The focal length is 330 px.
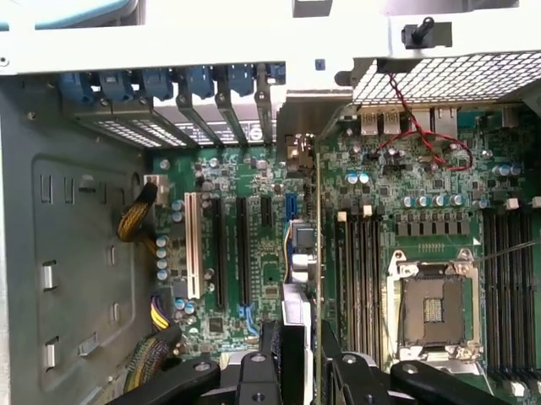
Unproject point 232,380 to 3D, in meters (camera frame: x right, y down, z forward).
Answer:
(-0.011, 0.053, 0.099)

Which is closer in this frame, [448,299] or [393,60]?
[393,60]

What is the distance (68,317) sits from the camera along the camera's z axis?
17.6 centimetres

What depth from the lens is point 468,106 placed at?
0.824 feet

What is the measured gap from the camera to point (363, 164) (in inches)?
11.03

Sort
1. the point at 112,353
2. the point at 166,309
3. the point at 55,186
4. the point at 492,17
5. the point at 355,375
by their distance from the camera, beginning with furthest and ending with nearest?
the point at 166,309, the point at 112,353, the point at 55,186, the point at 492,17, the point at 355,375

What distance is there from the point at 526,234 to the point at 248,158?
0.787 feet

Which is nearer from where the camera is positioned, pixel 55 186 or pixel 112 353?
pixel 55 186

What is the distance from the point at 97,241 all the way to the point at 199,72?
0.12 metres

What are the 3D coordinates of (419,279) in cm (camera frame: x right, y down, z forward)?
(12.5, 6.1, 27.6)

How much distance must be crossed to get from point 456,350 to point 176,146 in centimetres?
28.8

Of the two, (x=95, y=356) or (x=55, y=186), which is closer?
(x=55, y=186)

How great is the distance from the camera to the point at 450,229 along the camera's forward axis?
0.27m

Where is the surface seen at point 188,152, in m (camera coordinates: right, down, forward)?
(-0.070, -0.046, 0.284)

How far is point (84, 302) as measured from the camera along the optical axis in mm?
191

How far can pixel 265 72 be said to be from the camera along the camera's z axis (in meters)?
0.17

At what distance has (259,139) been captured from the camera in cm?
26.3

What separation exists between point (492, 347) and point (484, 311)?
0.03 meters

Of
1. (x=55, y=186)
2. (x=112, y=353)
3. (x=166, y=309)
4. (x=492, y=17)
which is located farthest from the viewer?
(x=166, y=309)

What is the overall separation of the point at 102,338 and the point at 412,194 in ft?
0.84

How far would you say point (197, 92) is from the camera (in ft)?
0.53

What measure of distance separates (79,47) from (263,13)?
211 mm

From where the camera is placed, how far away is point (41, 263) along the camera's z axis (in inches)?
6.22
